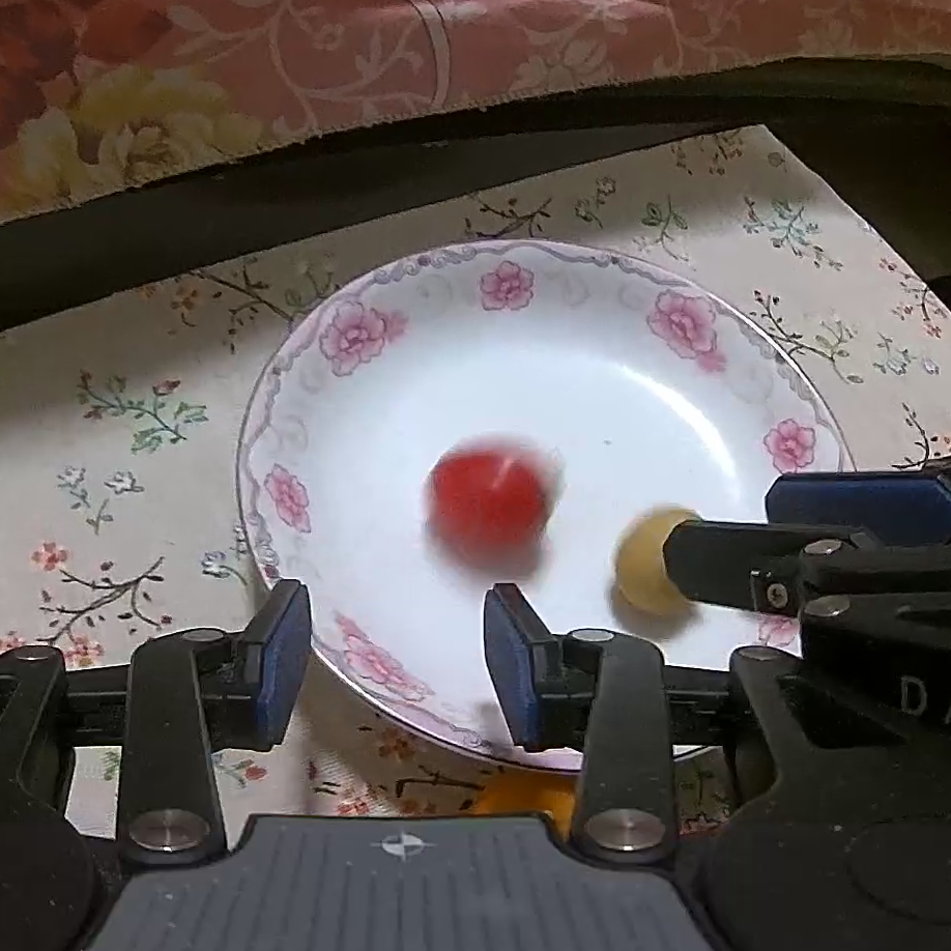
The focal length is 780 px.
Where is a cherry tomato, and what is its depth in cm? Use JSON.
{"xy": [487, 495], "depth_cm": 20.5}
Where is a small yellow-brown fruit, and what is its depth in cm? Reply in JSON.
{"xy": [642, 579], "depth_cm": 19.8}
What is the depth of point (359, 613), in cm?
19.8
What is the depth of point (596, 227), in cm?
32.3
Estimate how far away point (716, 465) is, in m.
0.239
